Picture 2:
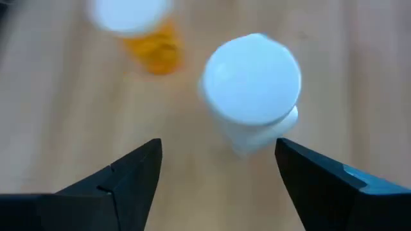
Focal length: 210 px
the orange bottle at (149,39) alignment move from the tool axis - 0.047 m left, 0.055 m up
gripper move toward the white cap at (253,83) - 0.009 m right, 0.037 m up, 0.007 m back
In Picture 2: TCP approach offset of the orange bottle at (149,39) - 0.046 m
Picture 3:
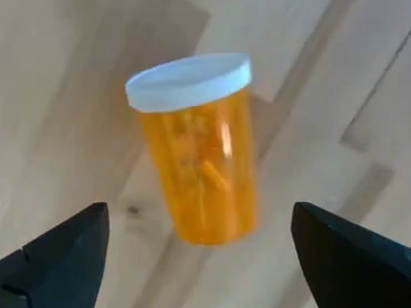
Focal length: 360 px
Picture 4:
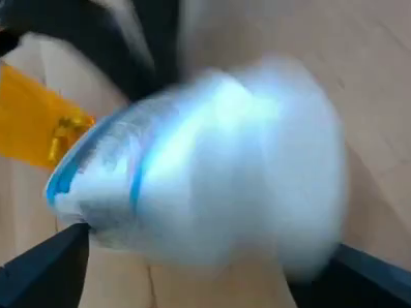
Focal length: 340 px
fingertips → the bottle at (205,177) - 0.040 m
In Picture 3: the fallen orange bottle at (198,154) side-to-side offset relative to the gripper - 0.003 m left
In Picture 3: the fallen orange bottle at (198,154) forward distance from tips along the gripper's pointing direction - 0.030 m
